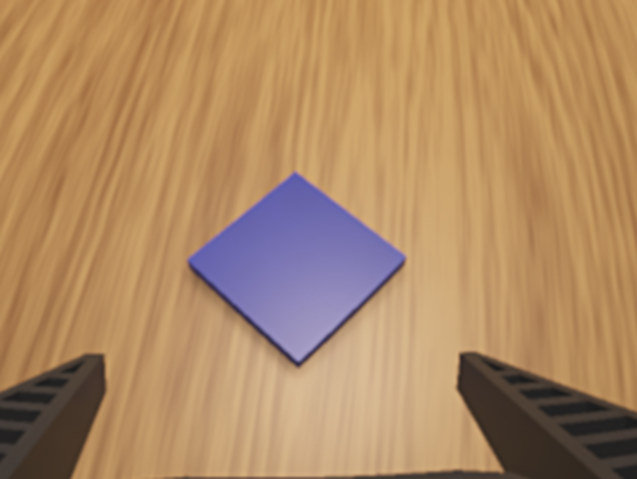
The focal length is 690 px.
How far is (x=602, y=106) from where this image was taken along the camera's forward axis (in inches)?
14.74

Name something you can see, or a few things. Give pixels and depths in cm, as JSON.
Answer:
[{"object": "tile", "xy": [296, 267], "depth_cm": 30.4}]

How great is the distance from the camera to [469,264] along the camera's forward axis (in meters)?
0.32

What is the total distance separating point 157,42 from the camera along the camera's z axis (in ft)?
1.29

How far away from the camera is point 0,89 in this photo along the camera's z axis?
371 millimetres

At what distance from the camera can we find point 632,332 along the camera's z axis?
0.978 ft

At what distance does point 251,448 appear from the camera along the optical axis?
268 millimetres

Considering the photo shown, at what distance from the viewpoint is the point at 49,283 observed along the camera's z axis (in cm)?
30.4

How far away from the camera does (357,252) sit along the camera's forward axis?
309 millimetres

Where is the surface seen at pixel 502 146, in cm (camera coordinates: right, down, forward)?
(9.8, -4.8, 35.6)
